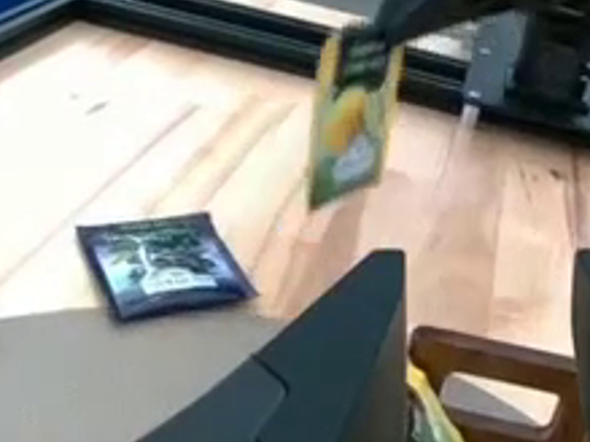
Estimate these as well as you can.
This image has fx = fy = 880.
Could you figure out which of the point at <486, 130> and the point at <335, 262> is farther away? The point at <486, 130>
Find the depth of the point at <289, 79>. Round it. Around 25 inches
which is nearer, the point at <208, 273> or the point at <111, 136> The point at <208, 273>
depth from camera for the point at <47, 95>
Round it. Around 22 inches
